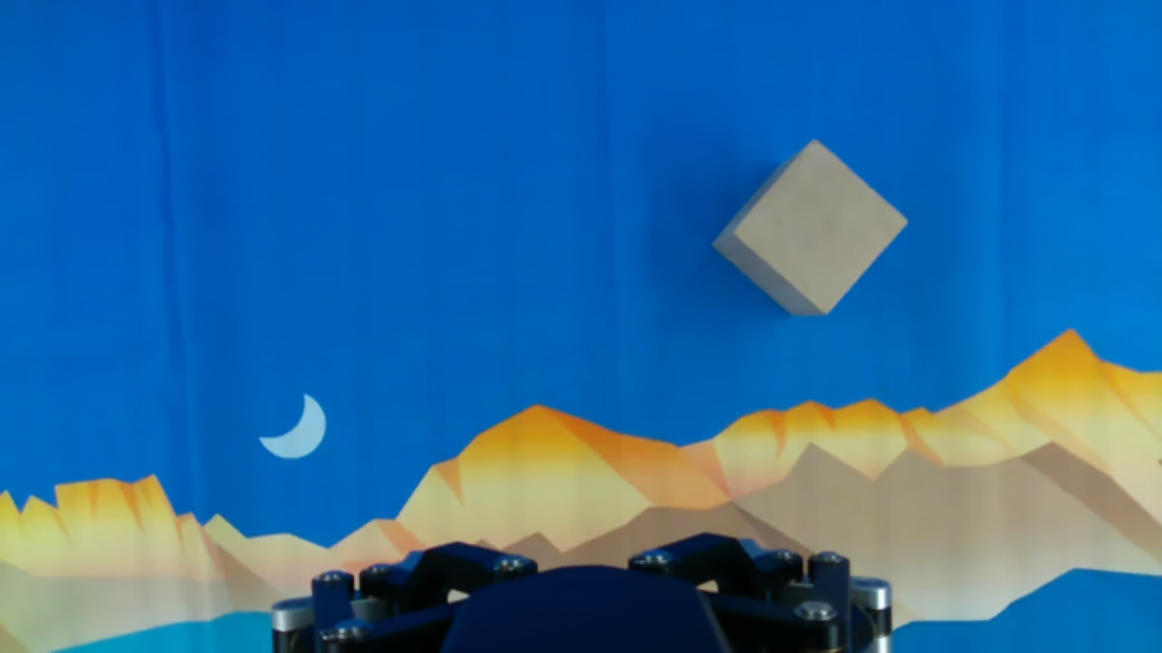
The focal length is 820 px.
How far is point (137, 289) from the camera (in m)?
0.44
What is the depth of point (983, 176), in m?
0.45
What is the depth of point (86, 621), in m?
0.45
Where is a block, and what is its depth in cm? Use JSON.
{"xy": [817, 225], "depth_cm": 38.6}
